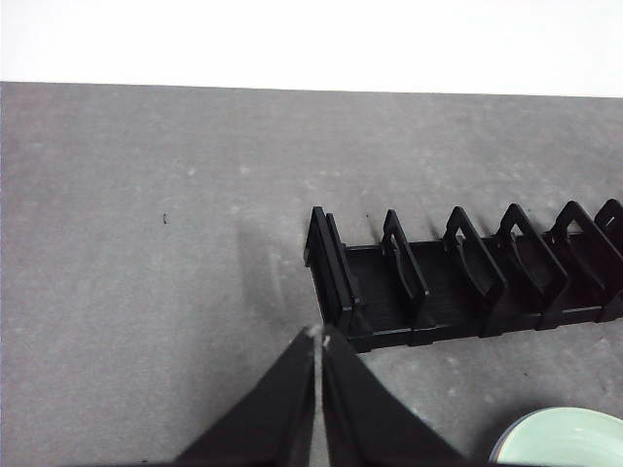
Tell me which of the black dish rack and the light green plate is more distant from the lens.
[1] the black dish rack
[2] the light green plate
[1]
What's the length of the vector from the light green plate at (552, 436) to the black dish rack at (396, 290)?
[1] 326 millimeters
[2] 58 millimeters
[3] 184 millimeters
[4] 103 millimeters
[3]
